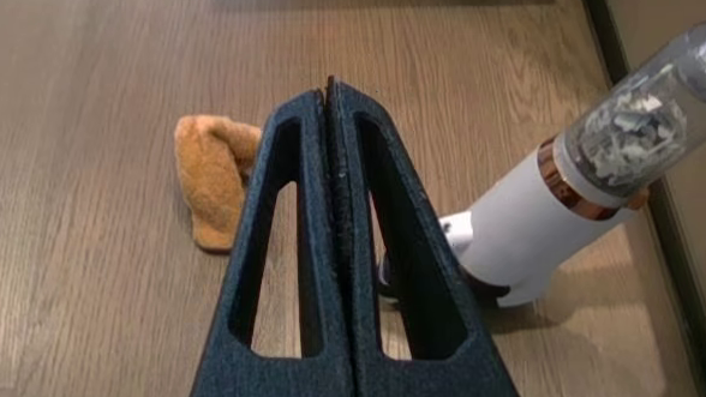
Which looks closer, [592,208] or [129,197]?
[592,208]

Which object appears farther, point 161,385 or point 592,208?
point 161,385

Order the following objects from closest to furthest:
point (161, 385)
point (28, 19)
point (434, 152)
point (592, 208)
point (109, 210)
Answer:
point (592, 208), point (161, 385), point (109, 210), point (434, 152), point (28, 19)

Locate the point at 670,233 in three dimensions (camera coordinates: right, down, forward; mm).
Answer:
(307, 32, 800)

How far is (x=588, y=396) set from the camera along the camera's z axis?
74.2 centimetres

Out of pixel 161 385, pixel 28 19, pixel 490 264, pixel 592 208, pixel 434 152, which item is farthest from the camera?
pixel 28 19

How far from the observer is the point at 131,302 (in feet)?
2.467

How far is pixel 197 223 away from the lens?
77.8 centimetres

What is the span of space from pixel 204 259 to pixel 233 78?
0.241 meters

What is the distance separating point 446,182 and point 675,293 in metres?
0.246

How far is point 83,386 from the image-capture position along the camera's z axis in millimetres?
708

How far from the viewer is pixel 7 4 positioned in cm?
95.0

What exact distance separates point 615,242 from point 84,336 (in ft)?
1.781

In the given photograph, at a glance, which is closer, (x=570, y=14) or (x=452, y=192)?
(x=452, y=192)

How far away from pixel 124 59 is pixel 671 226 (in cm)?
63.4

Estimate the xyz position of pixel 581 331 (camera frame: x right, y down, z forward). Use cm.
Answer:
(21.3, 12.5, 77.3)

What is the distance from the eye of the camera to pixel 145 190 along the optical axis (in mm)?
820

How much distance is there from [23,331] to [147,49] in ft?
1.229

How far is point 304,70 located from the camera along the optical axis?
3.015 feet

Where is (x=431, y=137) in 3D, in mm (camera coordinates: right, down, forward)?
(84, -71, 880)

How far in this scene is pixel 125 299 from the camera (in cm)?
75.5

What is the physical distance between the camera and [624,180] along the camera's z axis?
579mm

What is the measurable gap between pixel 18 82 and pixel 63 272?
0.272 metres
